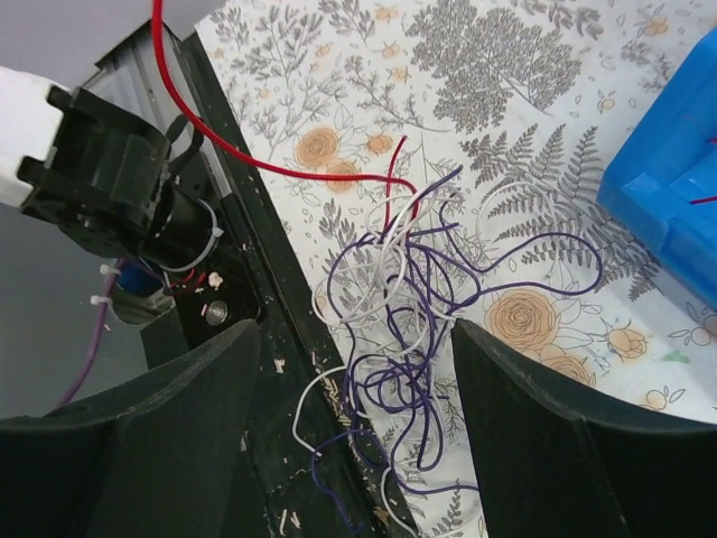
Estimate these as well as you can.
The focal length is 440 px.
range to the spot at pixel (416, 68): 36 cm
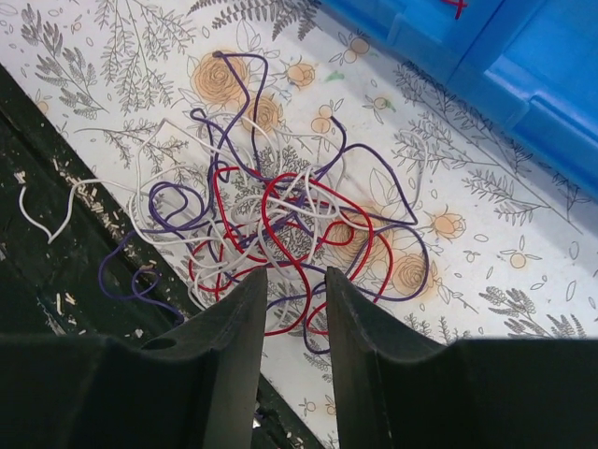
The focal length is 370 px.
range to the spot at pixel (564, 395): 3 cm
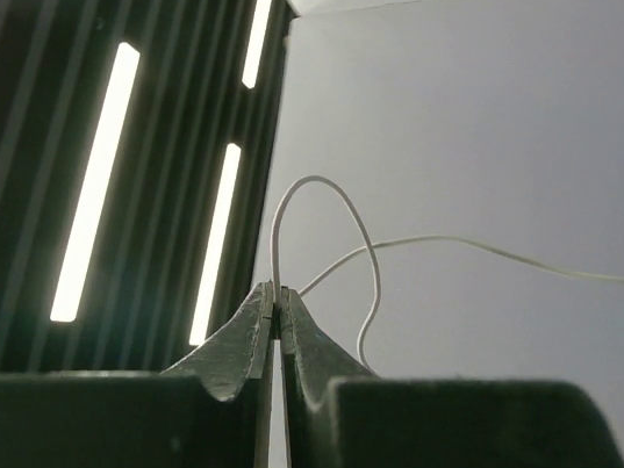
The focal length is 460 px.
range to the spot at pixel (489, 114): 73 cm
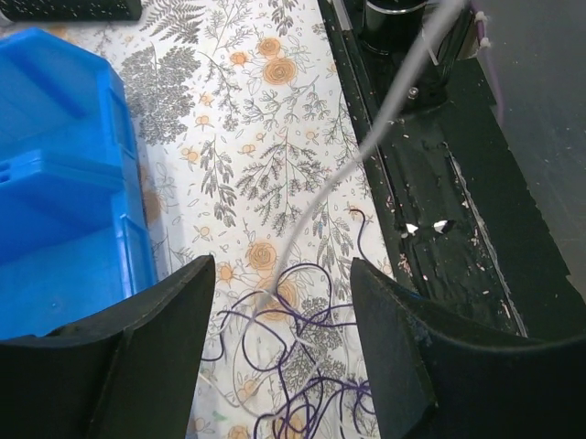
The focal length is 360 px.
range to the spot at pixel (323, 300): 32 cm
